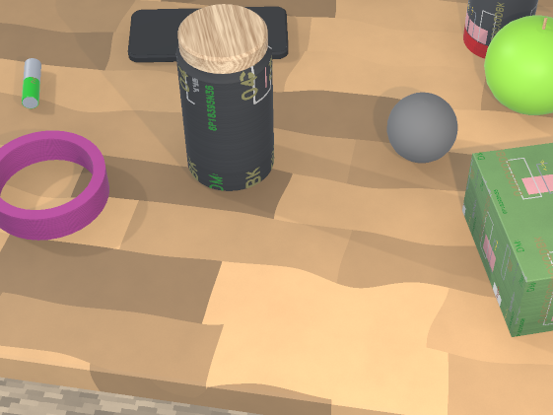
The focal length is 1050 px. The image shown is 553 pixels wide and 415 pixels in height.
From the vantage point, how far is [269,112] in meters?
0.791

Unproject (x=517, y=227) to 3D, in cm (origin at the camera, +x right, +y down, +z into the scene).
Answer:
(16.5, 1.4, 71.8)

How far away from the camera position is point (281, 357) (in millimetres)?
726

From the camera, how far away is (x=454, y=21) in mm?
971

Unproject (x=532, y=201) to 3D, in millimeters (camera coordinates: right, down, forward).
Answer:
(180, -4, 733)

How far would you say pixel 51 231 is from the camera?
2.605 ft

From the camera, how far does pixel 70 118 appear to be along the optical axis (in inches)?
35.01

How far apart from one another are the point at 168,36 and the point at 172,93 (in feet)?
0.219

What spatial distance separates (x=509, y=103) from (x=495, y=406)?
0.275 m

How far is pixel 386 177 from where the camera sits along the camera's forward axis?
83.9 centimetres

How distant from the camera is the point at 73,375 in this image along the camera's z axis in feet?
2.403

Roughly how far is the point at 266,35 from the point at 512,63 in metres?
0.216

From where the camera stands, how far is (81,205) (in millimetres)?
791

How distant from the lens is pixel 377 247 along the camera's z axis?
2.594 feet

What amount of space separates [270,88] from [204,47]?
0.066 m

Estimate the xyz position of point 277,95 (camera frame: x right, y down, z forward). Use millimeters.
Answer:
(1, -97, 906)

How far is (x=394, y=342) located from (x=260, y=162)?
180mm
